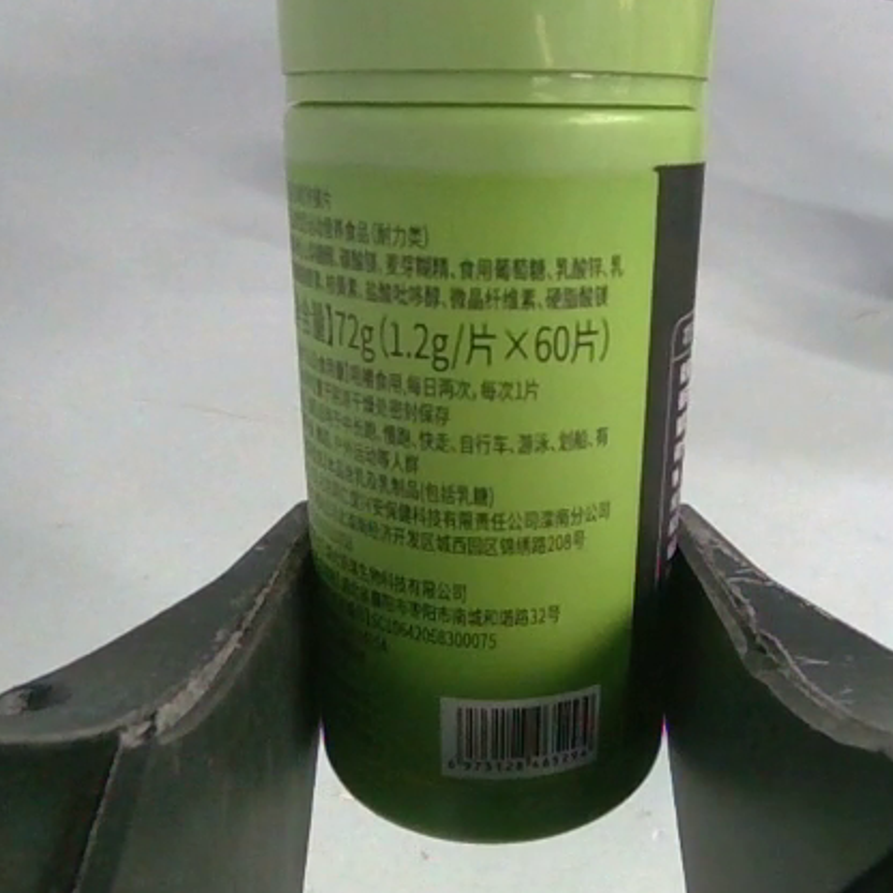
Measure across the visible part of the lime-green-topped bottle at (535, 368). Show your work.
True span: about 4.5 cm
Opposite edges: (299, 368), (685, 368)
Span in pixels = 685 - 299 = 386 px
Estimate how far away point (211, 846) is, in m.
0.075
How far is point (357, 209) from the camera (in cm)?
9.4
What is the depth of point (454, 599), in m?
0.105
